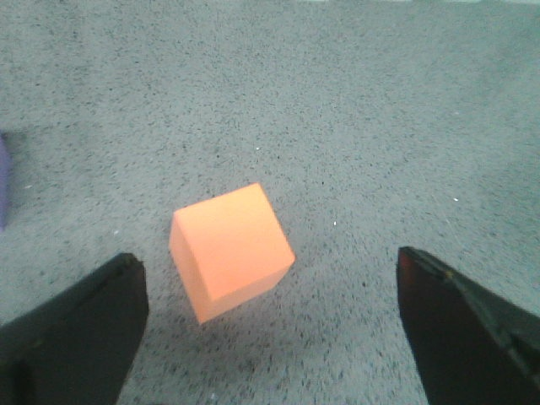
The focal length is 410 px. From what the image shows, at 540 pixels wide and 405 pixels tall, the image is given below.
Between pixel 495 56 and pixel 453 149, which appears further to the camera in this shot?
pixel 495 56

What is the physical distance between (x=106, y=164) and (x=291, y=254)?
0.544 ft

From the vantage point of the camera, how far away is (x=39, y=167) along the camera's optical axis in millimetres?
307

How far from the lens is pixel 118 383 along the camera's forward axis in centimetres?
9.4

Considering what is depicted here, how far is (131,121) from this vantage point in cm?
34.8

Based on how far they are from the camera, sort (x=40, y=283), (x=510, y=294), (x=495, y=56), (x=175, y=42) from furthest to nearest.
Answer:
(x=495, y=56)
(x=175, y=42)
(x=510, y=294)
(x=40, y=283)

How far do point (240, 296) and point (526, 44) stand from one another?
21.74 inches

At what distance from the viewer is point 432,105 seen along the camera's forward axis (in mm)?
457

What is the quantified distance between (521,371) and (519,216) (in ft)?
1.304

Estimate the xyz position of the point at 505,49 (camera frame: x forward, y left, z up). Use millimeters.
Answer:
(555, -312, 179)

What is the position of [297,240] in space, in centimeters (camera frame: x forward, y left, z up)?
(33.3, -2.2, -4.6)

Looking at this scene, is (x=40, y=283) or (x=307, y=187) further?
(x=307, y=187)

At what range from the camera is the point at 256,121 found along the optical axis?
384 mm

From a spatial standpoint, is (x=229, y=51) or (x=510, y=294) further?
(x=229, y=51)

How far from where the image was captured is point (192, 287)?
10.61 inches

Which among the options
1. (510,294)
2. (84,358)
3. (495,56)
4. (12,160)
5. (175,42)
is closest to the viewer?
(84,358)

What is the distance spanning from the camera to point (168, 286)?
29.0 cm

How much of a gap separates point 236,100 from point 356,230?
0.162 metres

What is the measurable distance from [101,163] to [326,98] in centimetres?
22.5

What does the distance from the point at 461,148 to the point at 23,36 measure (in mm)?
430

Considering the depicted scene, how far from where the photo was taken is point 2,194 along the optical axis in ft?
0.926

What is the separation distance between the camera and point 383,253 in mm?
347

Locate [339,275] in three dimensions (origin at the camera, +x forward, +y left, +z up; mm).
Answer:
(327, -54, -72)
